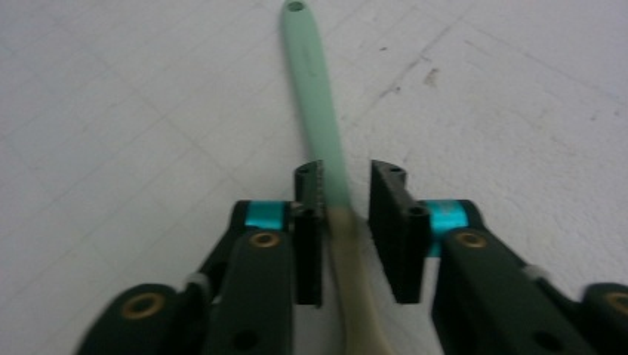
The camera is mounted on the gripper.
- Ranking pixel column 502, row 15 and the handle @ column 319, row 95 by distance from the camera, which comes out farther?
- Pixel column 502, row 15
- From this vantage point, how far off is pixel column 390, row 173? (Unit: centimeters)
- 9 centimeters
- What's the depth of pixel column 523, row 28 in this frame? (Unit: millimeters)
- 149 millimeters
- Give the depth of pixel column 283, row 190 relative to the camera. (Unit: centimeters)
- 11 centimeters
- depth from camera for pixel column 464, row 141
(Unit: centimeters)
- 12 centimeters
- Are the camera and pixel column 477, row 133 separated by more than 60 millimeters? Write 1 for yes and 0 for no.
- 1
